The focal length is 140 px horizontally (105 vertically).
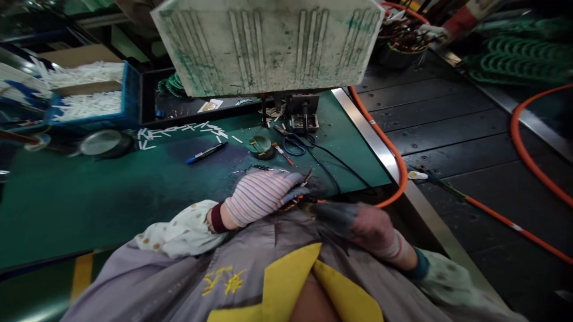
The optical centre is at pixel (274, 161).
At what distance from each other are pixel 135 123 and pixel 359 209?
610 mm

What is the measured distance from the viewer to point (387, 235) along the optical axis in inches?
7.53

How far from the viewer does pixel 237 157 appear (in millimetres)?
403

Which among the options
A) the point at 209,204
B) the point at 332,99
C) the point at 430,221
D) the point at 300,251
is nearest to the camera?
the point at 300,251

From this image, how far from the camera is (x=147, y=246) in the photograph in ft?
0.76

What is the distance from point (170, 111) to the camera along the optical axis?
1.538ft

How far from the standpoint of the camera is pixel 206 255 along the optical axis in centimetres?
25.6

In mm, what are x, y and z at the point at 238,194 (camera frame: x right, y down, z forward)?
(-57, 70, 225)

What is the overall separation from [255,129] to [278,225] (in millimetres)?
340

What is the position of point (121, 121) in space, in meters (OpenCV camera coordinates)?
(-0.419, -0.143, 0.388)

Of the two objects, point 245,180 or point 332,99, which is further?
point 332,99

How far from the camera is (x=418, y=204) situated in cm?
34.5

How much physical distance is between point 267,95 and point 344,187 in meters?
0.34

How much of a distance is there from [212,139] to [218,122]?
0.08 meters

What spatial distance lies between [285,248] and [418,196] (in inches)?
14.62

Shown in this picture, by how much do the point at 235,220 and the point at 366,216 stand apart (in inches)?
7.38

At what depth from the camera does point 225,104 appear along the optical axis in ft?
1.54

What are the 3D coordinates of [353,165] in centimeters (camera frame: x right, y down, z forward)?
(21.1, 1.6, 38.0)

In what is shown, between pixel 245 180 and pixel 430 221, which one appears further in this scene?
pixel 430 221

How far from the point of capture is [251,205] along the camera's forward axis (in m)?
0.21

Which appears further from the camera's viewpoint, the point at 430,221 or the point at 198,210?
the point at 430,221

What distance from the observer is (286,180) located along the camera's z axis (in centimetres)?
21.8

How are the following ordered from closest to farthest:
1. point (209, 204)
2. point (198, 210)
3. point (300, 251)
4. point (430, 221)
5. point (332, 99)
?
1. point (300, 251)
2. point (198, 210)
3. point (209, 204)
4. point (430, 221)
5. point (332, 99)
